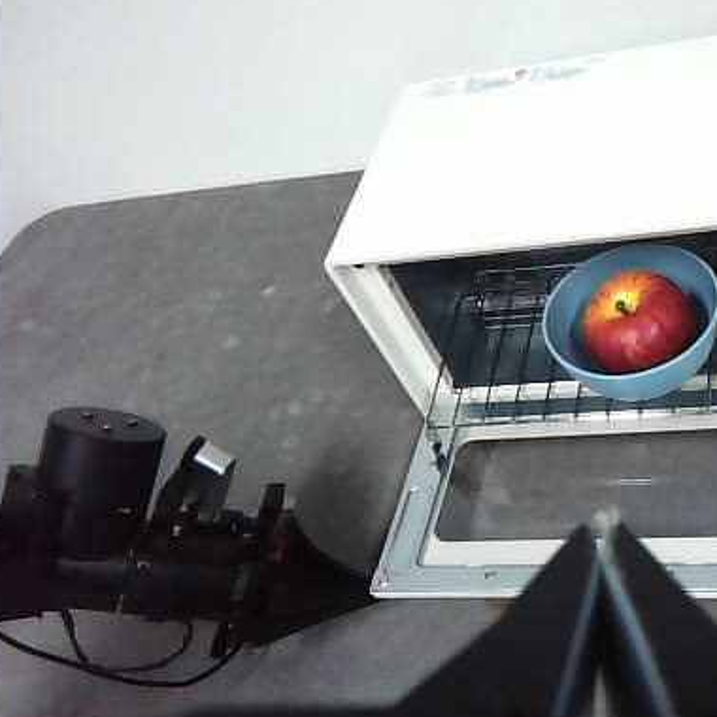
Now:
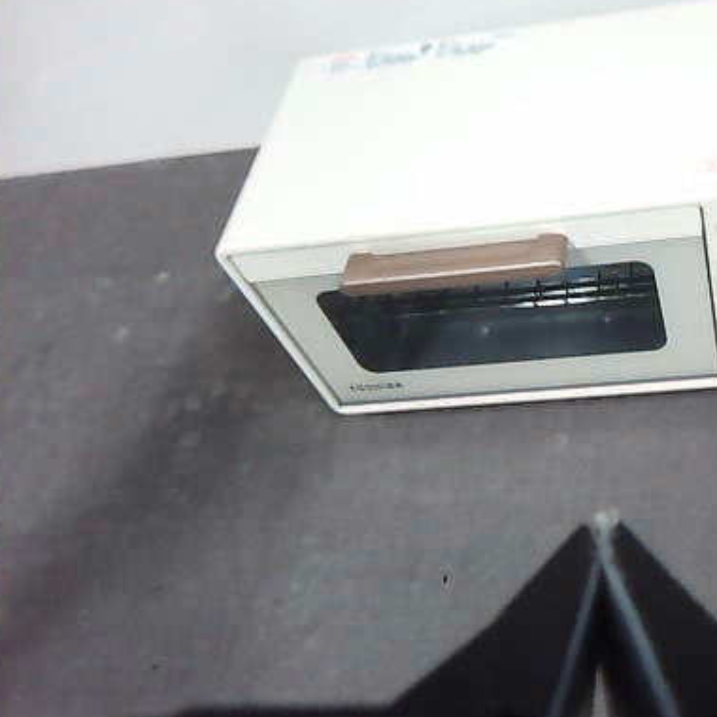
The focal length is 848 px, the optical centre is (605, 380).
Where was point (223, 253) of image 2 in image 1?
[331, 264]
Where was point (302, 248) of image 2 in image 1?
[403, 259]
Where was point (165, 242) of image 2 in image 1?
[271, 258]
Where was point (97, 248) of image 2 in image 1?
[210, 263]
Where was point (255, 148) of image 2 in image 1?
[360, 170]
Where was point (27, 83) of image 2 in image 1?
[151, 110]
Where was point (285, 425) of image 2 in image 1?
[378, 430]
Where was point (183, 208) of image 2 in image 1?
[289, 227]
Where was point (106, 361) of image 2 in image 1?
[216, 367]
